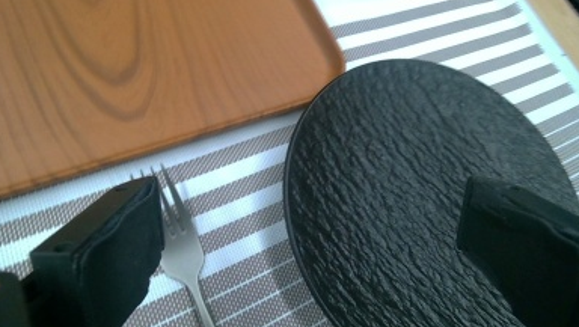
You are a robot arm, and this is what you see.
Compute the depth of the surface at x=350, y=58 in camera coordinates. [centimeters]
25.9 cm.
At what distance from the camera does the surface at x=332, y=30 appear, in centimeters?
26.4 cm.
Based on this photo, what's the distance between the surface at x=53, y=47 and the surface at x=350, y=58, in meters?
0.204 m.
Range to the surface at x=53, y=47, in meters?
0.200 m.
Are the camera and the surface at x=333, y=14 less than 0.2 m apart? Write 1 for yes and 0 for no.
0
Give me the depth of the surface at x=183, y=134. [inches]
7.9 in.
